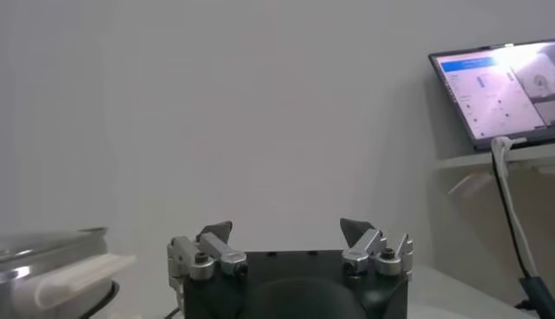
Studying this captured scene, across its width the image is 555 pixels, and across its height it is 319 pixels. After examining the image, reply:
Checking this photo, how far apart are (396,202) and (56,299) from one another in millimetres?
591

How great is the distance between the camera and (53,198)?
1.920 ft

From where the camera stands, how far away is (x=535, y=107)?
57.8cm

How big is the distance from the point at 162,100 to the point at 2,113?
0.316 meters

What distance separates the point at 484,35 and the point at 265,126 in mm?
563

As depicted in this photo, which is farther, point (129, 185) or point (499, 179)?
point (129, 185)

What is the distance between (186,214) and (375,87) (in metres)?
0.493

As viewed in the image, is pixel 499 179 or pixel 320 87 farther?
pixel 320 87

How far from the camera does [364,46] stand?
2.106 ft

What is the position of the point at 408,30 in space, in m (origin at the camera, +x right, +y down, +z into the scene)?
(0.293, -0.302, 0.654)

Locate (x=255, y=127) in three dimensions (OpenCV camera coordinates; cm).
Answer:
(-5.4, -7.5, 61.6)

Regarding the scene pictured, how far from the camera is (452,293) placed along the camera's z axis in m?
0.454

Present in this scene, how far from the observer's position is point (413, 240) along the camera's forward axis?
0.625 meters

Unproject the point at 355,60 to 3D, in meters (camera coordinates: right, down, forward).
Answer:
(0.168, -0.228, 0.638)

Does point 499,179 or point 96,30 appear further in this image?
point 96,30

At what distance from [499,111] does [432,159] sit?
155mm

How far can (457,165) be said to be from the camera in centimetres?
54.2

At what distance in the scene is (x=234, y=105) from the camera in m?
0.615

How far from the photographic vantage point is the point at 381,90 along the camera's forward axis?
0.639 m

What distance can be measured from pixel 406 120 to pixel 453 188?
172 millimetres

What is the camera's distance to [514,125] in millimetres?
560
